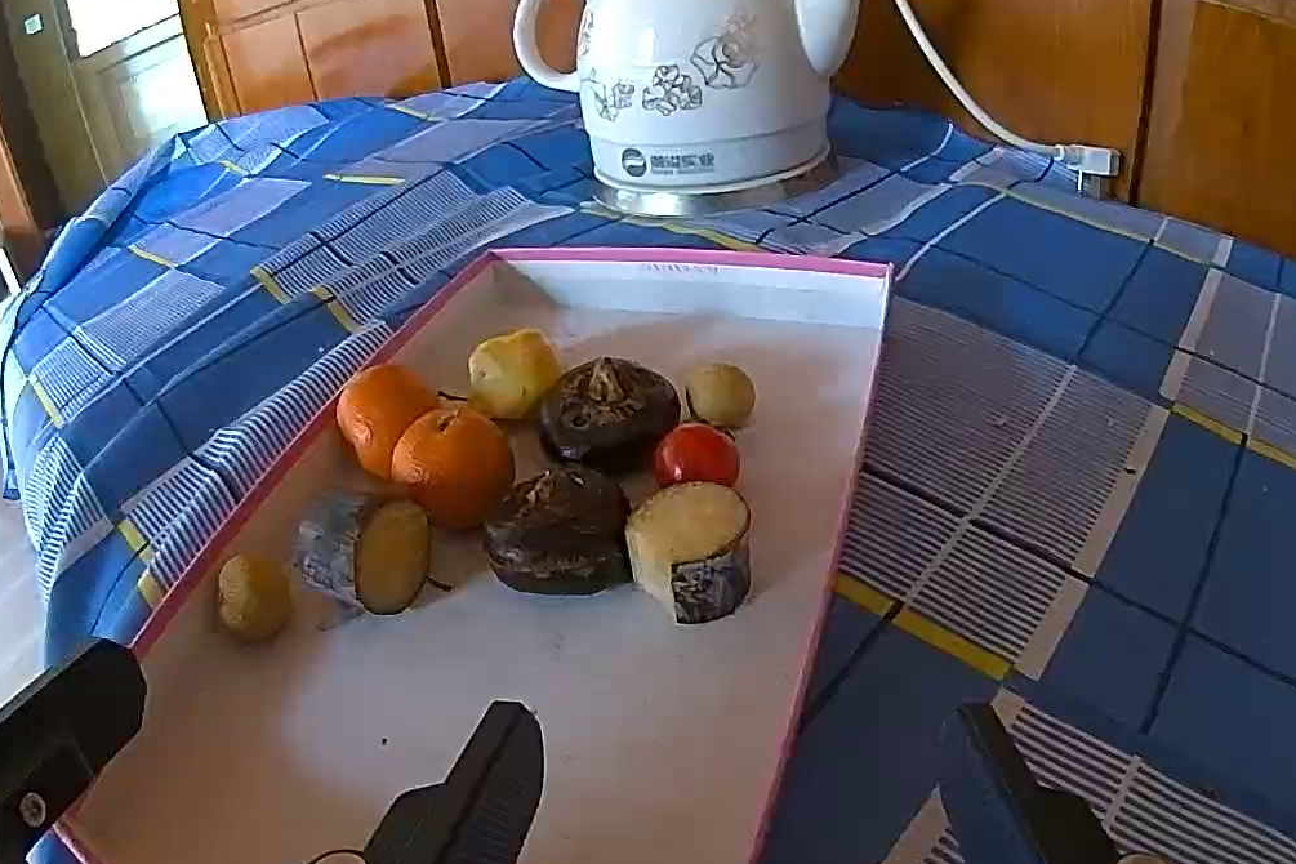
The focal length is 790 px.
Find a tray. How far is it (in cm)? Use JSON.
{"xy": [272, 757], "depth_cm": 18.8}
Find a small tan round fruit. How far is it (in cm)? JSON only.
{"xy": [250, 582], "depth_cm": 20.7}
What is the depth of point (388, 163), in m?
0.60
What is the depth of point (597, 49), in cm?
39.4
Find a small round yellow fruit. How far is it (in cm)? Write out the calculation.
Location: (515, 366)
Opposite edges: (470, 387), (559, 362)
Size in pixels = sqrt((559 - 470)^2 + (387 - 362)^2) = 92 px
Physical size ≈ 3.4 cm
Distance = focal length * physical size / size in pixels = 790 * 3.4 / 92 = 29.2 cm
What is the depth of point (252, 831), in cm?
17.1
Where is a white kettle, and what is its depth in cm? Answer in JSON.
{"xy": [708, 58], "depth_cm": 37.3}
